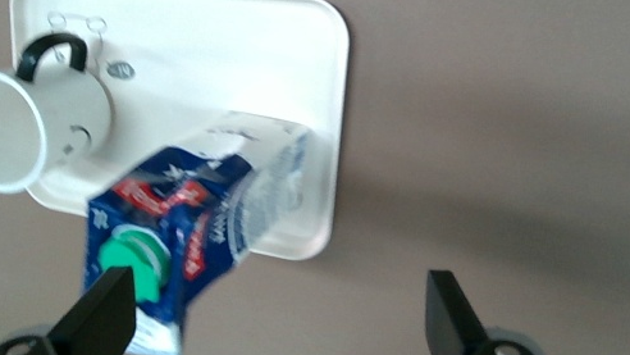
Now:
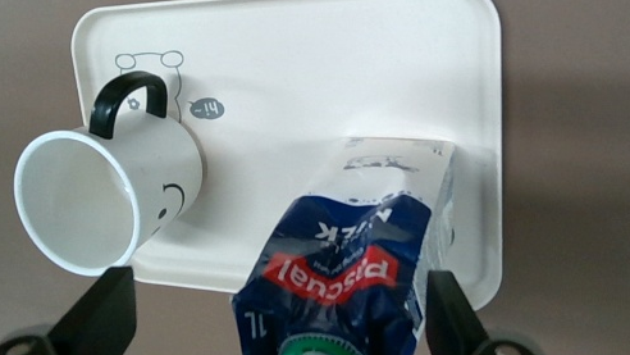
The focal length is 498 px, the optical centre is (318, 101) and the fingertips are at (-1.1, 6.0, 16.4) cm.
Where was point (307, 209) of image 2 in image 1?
[166, 155]
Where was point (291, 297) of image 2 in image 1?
[129, 206]
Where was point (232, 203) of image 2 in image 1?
[131, 151]
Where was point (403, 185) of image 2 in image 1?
[239, 148]
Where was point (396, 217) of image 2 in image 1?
[222, 168]
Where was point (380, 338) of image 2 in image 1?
[174, 234]
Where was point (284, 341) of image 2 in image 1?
[114, 229]
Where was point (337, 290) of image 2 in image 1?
[163, 207]
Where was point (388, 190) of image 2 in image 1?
[227, 150]
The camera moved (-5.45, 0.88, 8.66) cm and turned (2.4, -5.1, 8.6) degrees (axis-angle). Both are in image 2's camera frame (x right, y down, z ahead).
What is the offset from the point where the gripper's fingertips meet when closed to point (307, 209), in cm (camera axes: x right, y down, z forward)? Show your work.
Match in image 1: (166, 155)
Lens distortion: small
Without the rotation = (166, 155) rotated by (-2.4, 5.1, -8.6) degrees = (223, 193)
Disparity in x = 223 - 307 = -84 px
Pixels from centre = 223 - 318 = -95 px
Depth = (focal length × move right - pixels from centre × move ahead) / disparity = (498 × (-5.45) - (-95) × 8.66) / (-84) = (-2714.1 - (-822.7)) / (-84) = -1891.4 / (-84) = 22.5 cm
Right of the camera = (x - centre x) × depth / focal length = (307 - 318) × 22.5 / 498 = -0.5 cm
Down from the camera = (y - centre y) × depth / focal length = (209 - 101) × 22.5 / 498 = 4.9 cm
From the fingertips = (right, down, depth) - fingertips = (-0.5, 4.9, 22.5) - (-1.1, 6.0, 16.4) = (0.6, -1.1, 6.1) cm
Between the fingers? no
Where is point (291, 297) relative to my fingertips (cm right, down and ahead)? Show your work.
Match in image 1: (129, 206)
Lens distortion: small
Without the rotation = (129, 206) rotated by (-2.4, 5.1, -8.6) degrees = (195, 248)
Disparity in x = 195 - 291 = -96 px
Pixels from centre = 195 - 318 = -123 px
Depth = (focal length × move right - pixels from centre × move ahead) / disparity = (498 × (-5.45) - (-123) × 8.66) / (-96) = (-2714.1 - (-1065.18)) / (-96) = -1648.92 / (-96) = 17.2 cm
Right of the camera = (x - centre x) × depth / focal length = (291 - 318) × 17.2 / 498 = -0.9 cm
Down from the camera = (y - centre y) × depth / focal length = (297 - 101) × 17.2 / 498 = 6.8 cm
From the fingertips = (right, down, depth) - fingertips = (-0.9, 6.8, 17.2) - (-1.1, 6.0, 16.4) = (0.2, 0.8, 0.8) cm
Between the fingers? maybe
